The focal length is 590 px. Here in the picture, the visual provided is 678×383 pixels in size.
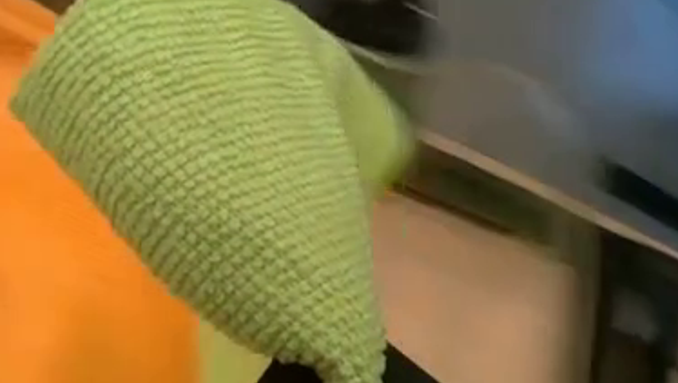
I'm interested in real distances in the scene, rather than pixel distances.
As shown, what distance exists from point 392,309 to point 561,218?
0.12 metres

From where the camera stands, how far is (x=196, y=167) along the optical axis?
8.8cm

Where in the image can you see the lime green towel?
(232,155)

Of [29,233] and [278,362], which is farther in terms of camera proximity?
[29,233]

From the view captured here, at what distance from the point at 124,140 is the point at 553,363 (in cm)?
28.3

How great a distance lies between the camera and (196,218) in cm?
8.6

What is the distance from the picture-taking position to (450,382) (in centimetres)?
27.4

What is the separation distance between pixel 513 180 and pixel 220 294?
243 mm

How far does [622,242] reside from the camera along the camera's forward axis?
1.156 ft

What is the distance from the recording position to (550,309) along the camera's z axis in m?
0.31

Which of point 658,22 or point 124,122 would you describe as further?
point 658,22

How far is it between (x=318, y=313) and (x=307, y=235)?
0.041ft

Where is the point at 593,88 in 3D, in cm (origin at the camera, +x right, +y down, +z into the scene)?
(68.4, -27.5, 169.0)

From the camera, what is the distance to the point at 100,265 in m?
0.18

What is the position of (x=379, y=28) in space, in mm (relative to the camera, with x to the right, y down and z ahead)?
(17, -70, 265)

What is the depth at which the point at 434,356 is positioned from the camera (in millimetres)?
270

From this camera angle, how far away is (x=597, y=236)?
13.40 inches

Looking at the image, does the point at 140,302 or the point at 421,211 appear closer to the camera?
the point at 140,302
